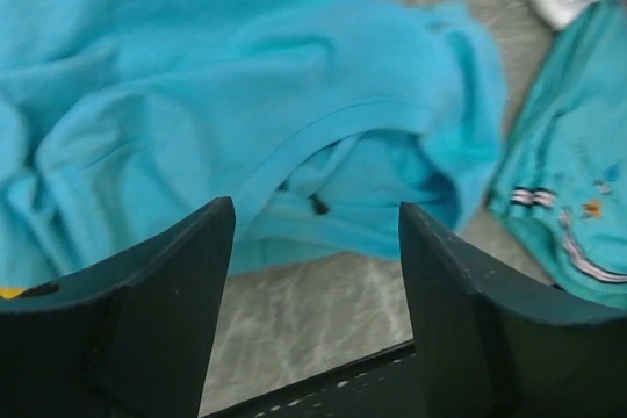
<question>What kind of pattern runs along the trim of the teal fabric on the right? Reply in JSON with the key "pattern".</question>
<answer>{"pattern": "stripes"}</answer>
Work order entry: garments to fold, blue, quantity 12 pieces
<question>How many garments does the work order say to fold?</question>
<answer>12 pieces</answer>
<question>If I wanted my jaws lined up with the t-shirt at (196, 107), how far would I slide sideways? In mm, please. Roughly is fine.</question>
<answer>left by 68</answer>
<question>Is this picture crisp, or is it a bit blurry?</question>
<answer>The picture is somewhat blurry, with soft detail throughout.</answer>
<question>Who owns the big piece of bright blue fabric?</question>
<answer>Can't tell from the photo.</answer>
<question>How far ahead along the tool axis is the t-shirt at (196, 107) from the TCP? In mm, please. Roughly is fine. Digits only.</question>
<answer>91</answer>
